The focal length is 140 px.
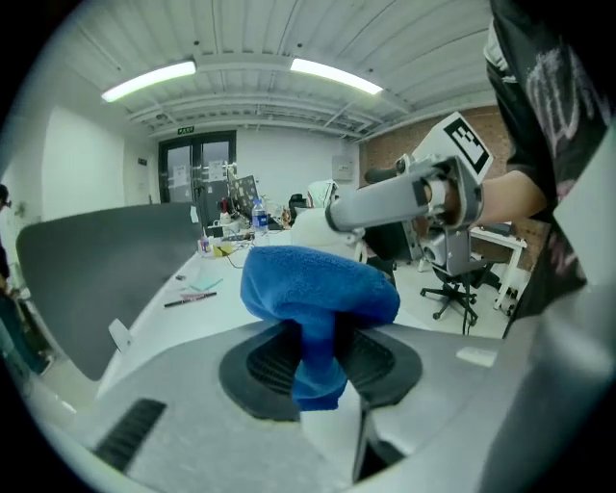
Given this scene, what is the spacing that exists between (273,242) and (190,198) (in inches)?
130.33

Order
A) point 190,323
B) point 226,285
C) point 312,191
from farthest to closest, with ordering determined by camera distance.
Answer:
point 312,191
point 226,285
point 190,323

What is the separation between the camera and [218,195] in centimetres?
290.1

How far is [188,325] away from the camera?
223 millimetres

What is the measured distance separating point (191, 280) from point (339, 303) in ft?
1.708

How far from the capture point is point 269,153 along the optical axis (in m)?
2.975

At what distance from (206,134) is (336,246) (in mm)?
4130

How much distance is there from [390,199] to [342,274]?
0.067 metres

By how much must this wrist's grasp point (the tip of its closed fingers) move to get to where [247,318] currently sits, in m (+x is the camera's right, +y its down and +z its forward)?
(-0.142, 0.102, 0.159)

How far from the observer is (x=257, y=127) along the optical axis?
8.572ft

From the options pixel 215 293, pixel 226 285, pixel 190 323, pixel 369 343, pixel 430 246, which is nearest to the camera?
pixel 369 343

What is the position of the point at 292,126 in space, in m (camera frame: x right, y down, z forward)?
(-0.498, -2.820, 2.943)

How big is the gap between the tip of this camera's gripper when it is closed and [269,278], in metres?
0.056

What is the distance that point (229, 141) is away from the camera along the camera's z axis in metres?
2.624

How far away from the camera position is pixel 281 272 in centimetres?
7.8

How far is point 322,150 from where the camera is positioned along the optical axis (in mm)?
3362

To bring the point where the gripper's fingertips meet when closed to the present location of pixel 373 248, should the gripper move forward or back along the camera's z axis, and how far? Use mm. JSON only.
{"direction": "forward", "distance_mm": 64}

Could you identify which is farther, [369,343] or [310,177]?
[310,177]

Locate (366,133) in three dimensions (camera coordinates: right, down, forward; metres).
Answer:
(1.390, -2.878, 3.148)

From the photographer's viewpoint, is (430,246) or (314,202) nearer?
(430,246)

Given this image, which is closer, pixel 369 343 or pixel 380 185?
pixel 369 343

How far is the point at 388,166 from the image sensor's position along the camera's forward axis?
279.6cm

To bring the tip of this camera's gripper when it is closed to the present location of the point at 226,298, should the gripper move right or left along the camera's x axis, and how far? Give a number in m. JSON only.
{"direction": "left", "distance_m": 0.224}

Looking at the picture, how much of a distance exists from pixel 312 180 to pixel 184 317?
369.9cm

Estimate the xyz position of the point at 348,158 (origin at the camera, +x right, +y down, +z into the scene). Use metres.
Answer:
(0.987, -2.338, 3.609)

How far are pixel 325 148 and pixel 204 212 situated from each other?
10.963 ft

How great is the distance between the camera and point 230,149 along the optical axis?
8.819 feet
